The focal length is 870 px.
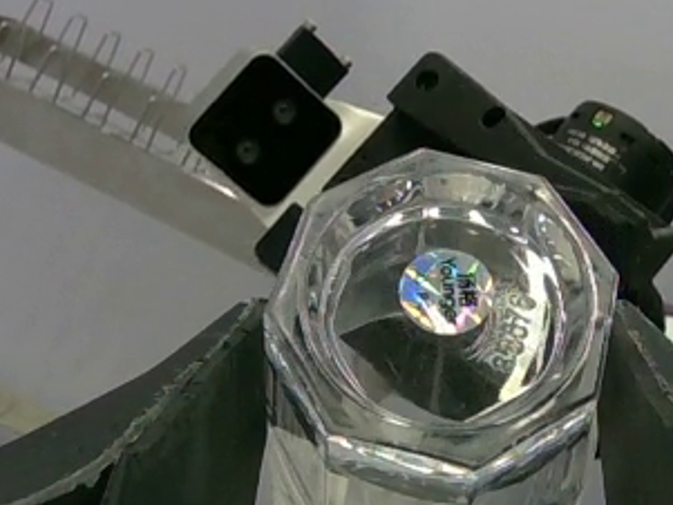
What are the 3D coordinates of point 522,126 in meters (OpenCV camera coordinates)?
(0.055, -0.038, 0.253)

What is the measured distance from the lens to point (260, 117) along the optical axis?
0.307 metres

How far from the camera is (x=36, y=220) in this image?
0.879 m

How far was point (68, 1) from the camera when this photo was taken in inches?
32.86

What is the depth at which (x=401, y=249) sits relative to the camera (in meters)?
0.125

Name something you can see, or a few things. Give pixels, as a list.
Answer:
- clear tumbler (437, 334)

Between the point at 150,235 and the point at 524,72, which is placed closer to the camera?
the point at 524,72

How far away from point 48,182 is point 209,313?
0.640 feet

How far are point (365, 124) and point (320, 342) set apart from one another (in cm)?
20.0

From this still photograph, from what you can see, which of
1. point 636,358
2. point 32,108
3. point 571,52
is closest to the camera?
point 636,358

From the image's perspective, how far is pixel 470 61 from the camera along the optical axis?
0.788 metres

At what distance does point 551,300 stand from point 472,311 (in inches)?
0.43

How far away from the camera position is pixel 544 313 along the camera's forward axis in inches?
4.62

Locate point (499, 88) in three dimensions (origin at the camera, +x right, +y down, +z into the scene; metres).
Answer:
(0.150, -0.151, 0.788)

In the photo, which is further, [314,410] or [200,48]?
[200,48]

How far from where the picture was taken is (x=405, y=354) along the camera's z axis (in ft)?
0.392

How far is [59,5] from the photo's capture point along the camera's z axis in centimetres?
83.7

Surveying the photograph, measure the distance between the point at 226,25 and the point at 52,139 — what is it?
1.223ft
